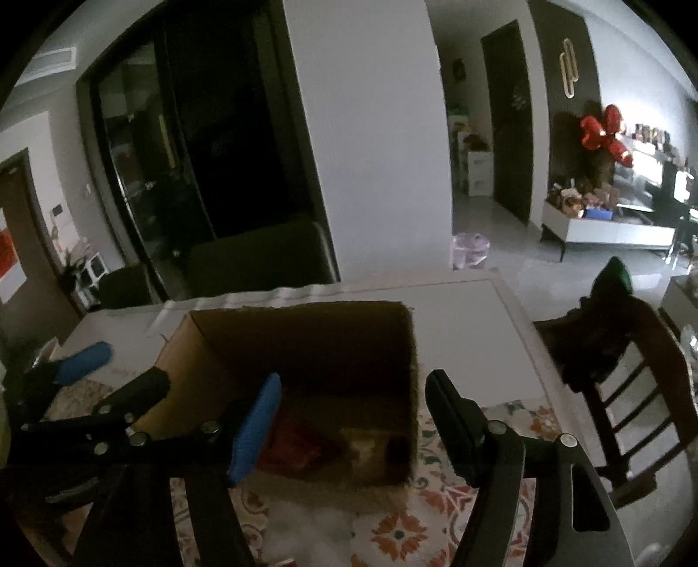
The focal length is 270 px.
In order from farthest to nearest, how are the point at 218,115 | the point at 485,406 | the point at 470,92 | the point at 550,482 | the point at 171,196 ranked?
the point at 470,92
the point at 171,196
the point at 218,115
the point at 485,406
the point at 550,482

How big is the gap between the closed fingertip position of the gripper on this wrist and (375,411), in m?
0.18

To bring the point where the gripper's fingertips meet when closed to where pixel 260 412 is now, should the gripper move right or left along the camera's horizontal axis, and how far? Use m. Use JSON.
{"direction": "left", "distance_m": 0.035}

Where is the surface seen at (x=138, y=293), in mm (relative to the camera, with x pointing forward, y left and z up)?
(630, 657, 21)

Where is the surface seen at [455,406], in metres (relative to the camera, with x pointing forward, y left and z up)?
(0.083, -0.035, -0.036)

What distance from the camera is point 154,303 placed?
0.63m

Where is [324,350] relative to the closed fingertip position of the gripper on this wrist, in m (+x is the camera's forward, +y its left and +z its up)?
(0.129, 0.029, -0.012)

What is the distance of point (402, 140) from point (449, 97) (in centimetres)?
300.1

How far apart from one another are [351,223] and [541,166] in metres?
1.80

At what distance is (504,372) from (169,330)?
0.64 m

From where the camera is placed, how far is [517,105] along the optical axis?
168.3cm

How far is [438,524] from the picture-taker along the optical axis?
17.9cm

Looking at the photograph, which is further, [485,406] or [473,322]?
[473,322]

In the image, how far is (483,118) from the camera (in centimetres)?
245.2

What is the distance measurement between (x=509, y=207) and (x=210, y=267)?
9.668 ft

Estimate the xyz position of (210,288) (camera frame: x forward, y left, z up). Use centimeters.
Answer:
(58.6, 34.6, 3.0)

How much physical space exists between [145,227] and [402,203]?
1662 mm

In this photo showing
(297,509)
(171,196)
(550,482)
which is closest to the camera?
(550,482)

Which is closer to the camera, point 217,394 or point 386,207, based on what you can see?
point 217,394

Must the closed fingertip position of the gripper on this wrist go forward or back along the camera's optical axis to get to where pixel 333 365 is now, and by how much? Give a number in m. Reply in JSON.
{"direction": "forward", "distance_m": 0.144}

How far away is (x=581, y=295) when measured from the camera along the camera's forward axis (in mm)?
1320

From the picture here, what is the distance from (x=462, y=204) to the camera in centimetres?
276.0

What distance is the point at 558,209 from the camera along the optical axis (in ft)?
4.96

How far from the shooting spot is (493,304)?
40.5 cm

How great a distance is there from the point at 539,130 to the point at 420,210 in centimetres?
160.0

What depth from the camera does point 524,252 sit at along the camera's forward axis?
1.82 metres

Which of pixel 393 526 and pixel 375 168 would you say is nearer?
pixel 393 526
